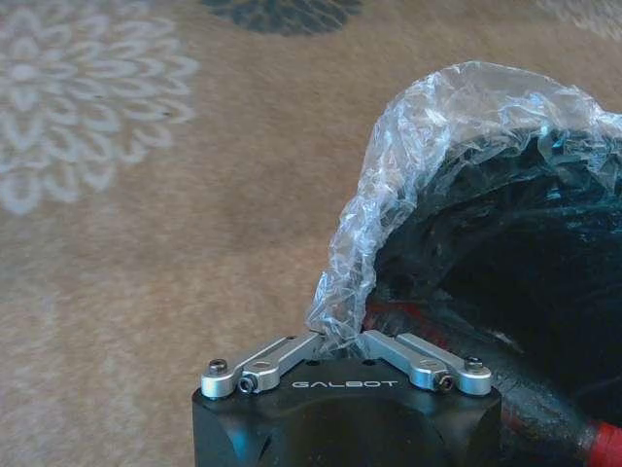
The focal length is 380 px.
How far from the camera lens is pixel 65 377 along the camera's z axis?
373mm

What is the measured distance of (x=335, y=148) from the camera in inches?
22.50

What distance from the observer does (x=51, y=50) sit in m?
0.546

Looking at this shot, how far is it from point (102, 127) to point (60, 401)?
33.7cm

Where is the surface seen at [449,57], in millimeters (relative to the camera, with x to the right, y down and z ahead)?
(261, -345, 727)

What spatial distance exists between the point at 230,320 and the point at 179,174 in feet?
0.674

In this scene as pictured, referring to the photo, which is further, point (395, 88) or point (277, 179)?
point (395, 88)

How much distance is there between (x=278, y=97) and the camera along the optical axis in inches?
23.36

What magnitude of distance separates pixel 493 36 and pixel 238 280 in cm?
74.1

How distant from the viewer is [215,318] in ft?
1.404

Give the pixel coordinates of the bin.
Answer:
(497, 254)

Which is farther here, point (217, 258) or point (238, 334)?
point (217, 258)

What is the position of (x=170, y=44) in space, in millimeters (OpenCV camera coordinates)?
(-224, -306, 598)

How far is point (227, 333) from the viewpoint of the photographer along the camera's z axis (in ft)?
1.390

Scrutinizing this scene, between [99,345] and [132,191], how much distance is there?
18.9cm

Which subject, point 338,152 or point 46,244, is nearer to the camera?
point 46,244

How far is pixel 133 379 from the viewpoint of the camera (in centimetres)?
38.5

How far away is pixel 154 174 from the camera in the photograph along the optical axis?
19.34 inches
